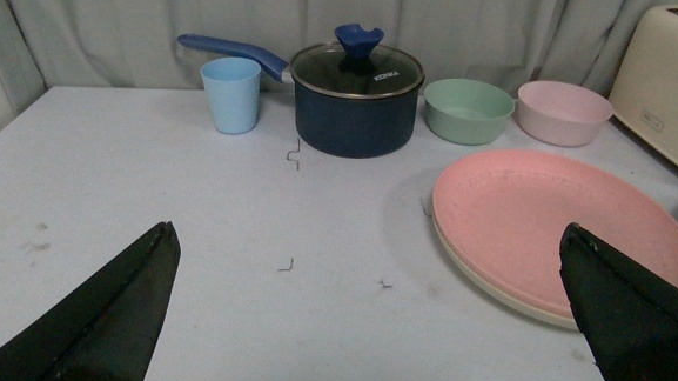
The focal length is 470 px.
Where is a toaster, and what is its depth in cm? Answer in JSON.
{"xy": [652, 88], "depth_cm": 59.6}
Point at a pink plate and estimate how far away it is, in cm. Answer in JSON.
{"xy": [507, 204], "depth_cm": 49.8}
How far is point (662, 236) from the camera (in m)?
0.43
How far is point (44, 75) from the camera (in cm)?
71.2
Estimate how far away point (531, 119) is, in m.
0.62
